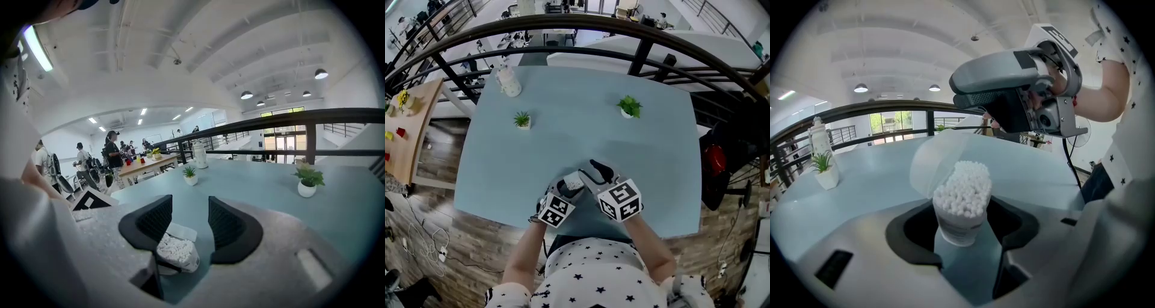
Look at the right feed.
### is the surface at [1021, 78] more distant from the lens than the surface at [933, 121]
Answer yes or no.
no

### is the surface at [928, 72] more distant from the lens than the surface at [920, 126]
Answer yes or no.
no

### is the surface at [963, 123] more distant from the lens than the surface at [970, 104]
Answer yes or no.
yes

